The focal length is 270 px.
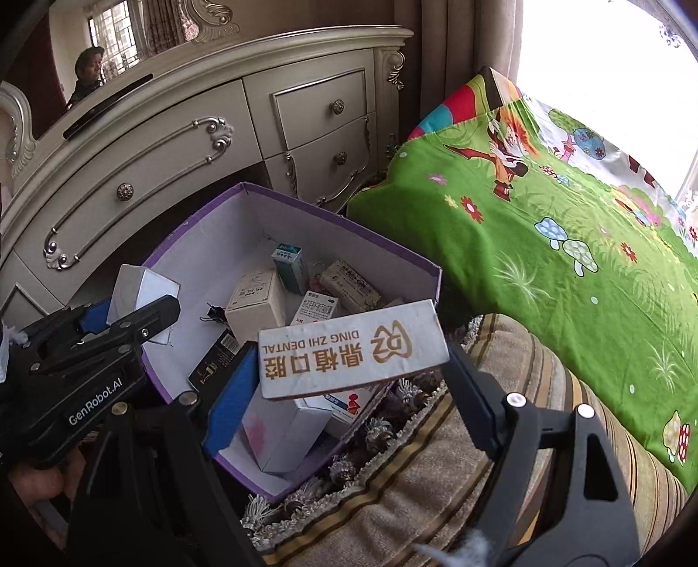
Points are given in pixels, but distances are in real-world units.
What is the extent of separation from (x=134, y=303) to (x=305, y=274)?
0.770ft

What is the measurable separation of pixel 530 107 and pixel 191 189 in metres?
0.730

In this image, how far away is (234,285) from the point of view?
376mm

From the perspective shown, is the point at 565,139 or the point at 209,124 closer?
the point at 209,124

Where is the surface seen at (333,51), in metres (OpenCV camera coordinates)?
(-0.032, -0.355, 0.326)

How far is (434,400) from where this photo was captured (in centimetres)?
14.2

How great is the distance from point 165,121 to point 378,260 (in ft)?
1.136

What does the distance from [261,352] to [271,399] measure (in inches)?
0.80

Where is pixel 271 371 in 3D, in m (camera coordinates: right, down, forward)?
(-0.033, 0.041, 0.100)

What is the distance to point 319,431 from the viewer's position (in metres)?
0.190

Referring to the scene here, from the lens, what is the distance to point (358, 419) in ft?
0.538

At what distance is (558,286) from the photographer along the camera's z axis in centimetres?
21.6

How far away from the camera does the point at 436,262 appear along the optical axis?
246 mm

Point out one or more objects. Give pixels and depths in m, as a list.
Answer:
- green printed bedspread [567, 240]: 0.255 m
- long white dental-brand carton [353, 349]: 0.105 m
- striped cushion [436, 457]: 0.105 m

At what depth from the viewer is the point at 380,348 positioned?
10.6 cm

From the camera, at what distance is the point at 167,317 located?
13.5 centimetres

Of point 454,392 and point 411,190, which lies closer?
point 454,392

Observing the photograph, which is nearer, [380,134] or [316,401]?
[316,401]
